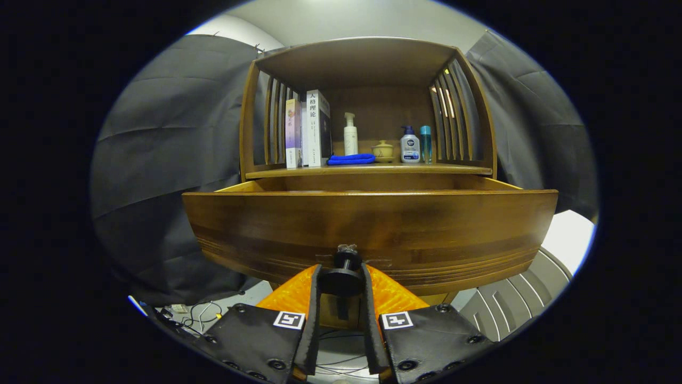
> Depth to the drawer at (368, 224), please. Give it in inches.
5.8 inches
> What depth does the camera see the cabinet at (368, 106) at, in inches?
22.9 inches
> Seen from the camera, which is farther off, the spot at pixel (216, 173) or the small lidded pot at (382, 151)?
The spot at pixel (216, 173)
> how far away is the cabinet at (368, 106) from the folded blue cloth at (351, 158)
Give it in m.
0.299 metres
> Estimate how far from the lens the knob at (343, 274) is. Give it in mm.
117 millimetres
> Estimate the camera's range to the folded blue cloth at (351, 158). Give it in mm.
486 millimetres
